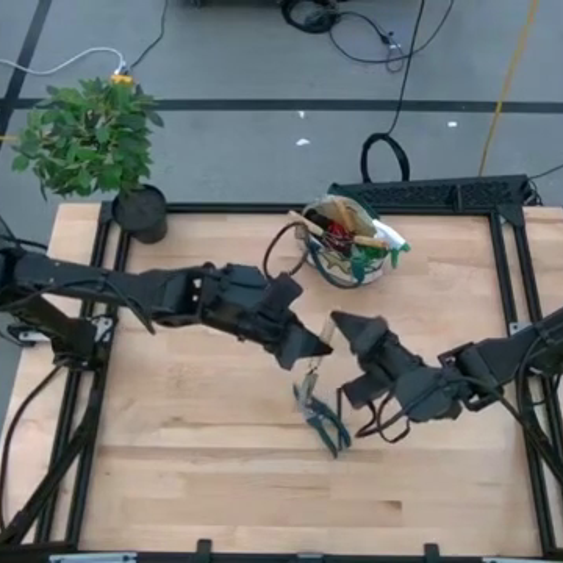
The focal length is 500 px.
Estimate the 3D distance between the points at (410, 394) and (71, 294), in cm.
45.8
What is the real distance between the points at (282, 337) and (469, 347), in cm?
24.9
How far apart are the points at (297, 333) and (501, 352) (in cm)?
26.5
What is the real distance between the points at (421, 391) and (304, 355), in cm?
20.8
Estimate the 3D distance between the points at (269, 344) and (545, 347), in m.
0.369
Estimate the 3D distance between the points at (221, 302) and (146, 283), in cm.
11.6
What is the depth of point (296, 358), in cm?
66.6
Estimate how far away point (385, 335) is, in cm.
63.7
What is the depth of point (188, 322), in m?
0.678
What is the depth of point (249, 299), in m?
0.635
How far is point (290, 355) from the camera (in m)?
0.663
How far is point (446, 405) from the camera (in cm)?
57.8
